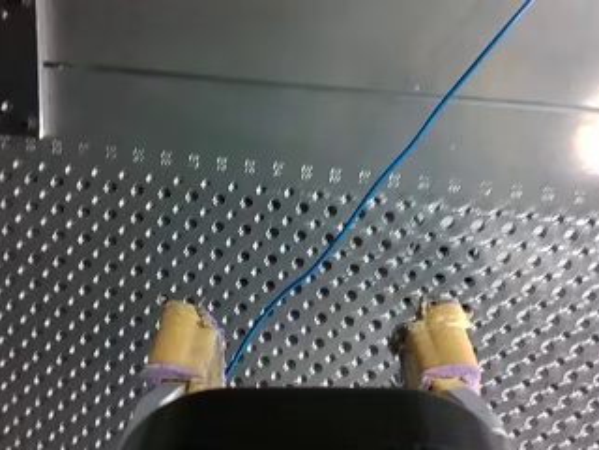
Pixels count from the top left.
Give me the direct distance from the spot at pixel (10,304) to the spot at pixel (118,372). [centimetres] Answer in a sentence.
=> The real-world distance between the spot at pixel (10,304) and the spot at pixel (118,372) is approximately 9.9 centimeters.
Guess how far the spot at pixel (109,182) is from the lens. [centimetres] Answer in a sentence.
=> The depth of the spot at pixel (109,182) is 40.9 centimeters.
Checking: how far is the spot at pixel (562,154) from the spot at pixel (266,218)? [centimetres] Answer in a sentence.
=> Taking depth into account, the spot at pixel (562,154) and the spot at pixel (266,218) are 20.0 centimeters apart.
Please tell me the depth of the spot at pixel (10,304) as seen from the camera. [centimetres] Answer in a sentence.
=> Along the camera's viewing axis, the spot at pixel (10,304) is 44.3 centimeters out.
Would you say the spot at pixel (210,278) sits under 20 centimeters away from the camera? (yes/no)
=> no
